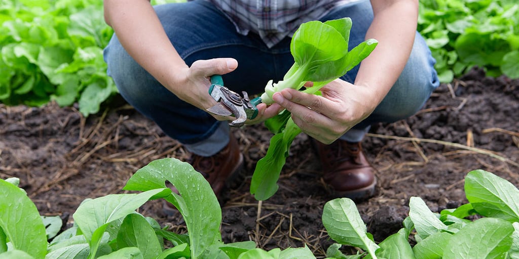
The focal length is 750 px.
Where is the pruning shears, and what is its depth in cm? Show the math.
Location: (232, 102)
Opposite edges: (210, 87), (253, 118)
Size in the image = sqrt((253 - 210)**2 + (118 - 87)**2) = 53 px
True size ~ 7.6 cm
Depth = focal length * true size / size in the image = 750 * 7.6 / 53 = 107.5 cm
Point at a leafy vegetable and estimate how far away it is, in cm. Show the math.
Location: (312, 67)
Opposite edges: (252, 193), (345, 17)
Size in the image = sqrt((345 - 252)**2 + (193 - 17)**2) = 199 px
True size ~ 27.7 cm
Depth = focal length * true size / size in the image = 750 * 27.7 / 199 = 104.4 cm
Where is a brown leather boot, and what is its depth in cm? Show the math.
Location: (346, 169)
Opposite edges: (317, 141), (369, 197)
Size in the image = sqrt((369 - 317)**2 + (197 - 141)**2) = 76 px
True size ~ 15.7 cm
Depth = focal length * true size / size in the image = 750 * 15.7 / 76 = 154.9 cm
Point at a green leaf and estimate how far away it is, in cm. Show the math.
Location: (273, 163)
Opposite edges: (256, 199), (293, 121)
Size in the image = sqrt((293 - 256)**2 + (199 - 121)**2) = 86 px
True size ~ 13.8 cm
Depth = focal length * true size / size in the image = 750 * 13.8 / 86 = 120.3 cm
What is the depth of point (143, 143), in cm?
178.4
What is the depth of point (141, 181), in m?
1.02
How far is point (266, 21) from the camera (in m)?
1.35
